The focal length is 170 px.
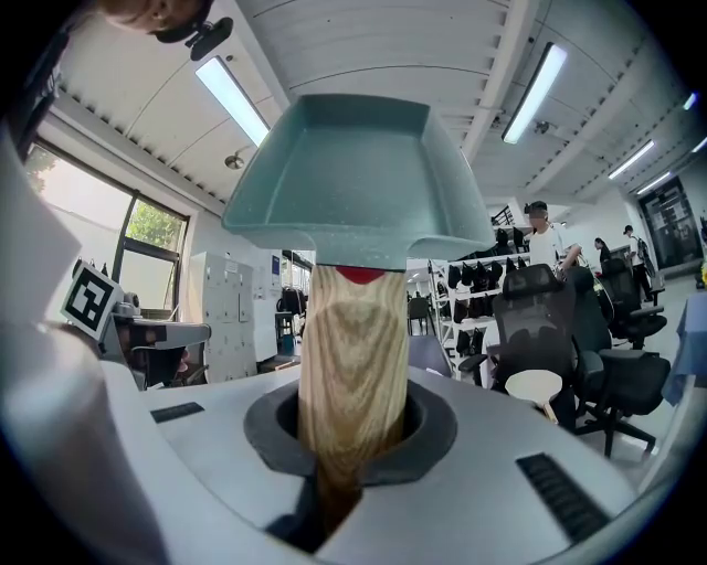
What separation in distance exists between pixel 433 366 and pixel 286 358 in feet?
9.089

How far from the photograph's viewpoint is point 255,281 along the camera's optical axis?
2655 millimetres

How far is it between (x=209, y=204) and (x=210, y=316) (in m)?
1.754

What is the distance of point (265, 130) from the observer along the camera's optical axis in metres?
1.050

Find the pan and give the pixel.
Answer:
(343, 178)

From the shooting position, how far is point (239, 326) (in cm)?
215.9

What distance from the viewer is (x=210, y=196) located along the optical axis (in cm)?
205.9

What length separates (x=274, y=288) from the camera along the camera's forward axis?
3.847 m

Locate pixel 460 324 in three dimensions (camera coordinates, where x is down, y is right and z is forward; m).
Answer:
(0.554, 1.228, 1.724)

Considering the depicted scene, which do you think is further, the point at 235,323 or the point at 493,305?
the point at 235,323

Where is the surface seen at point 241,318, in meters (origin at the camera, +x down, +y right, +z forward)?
(0.622, -1.710, 2.229)

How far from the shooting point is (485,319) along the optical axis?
1.703 metres

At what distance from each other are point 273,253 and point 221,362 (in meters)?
2.851

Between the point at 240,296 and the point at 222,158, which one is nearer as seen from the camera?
the point at 222,158

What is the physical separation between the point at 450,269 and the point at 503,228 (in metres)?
1.027

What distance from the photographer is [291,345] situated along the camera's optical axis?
3399 mm

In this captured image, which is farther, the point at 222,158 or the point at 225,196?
the point at 225,196

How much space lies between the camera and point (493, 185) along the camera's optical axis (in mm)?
2351
